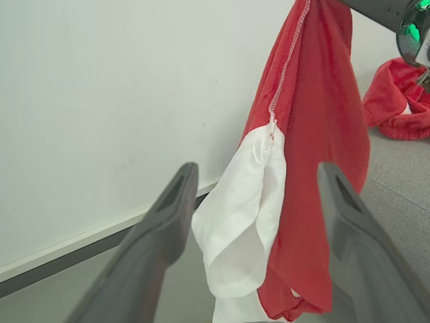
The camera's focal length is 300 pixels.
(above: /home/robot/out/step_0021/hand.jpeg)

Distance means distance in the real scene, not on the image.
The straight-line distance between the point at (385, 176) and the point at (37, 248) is 69 centimetres.
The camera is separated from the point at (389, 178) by 43 centimetres.
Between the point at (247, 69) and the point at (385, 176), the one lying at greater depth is the point at (247, 69).
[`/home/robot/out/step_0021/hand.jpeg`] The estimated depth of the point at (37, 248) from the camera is 67 centimetres.
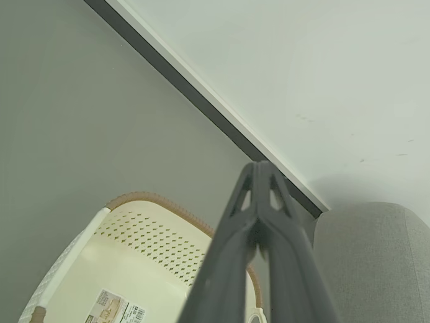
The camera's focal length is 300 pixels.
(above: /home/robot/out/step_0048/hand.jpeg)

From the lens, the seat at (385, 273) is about 55 centimetres away.
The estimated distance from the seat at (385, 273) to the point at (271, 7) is 57 centimetres.
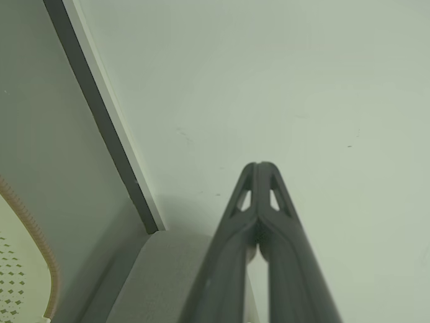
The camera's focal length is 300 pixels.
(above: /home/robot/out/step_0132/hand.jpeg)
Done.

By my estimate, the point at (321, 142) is 68 centimetres from the camera.
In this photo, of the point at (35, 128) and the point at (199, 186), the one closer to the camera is the point at (35, 128).
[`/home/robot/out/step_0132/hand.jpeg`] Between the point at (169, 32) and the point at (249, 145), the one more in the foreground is the point at (169, 32).
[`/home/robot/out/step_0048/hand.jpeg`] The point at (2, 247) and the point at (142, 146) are 29 centimetres apart.
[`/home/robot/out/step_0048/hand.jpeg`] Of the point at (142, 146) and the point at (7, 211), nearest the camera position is the point at (7, 211).
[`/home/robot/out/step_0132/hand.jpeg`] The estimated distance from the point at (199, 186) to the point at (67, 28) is 46 centimetres.
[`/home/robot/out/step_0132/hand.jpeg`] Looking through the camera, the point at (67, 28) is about 65 centimetres away.
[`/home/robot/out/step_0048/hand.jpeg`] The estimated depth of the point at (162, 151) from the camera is 68 centimetres.
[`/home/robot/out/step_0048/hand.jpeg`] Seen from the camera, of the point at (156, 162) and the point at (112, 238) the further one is the point at (156, 162).
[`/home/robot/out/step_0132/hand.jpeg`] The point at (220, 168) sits 77 centimetres from the camera.
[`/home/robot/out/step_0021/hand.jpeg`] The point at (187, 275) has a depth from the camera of 69 centimetres.
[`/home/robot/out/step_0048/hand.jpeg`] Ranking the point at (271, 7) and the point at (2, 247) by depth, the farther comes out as the point at (271, 7).
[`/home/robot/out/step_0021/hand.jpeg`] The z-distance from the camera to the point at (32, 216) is 63 centimetres.
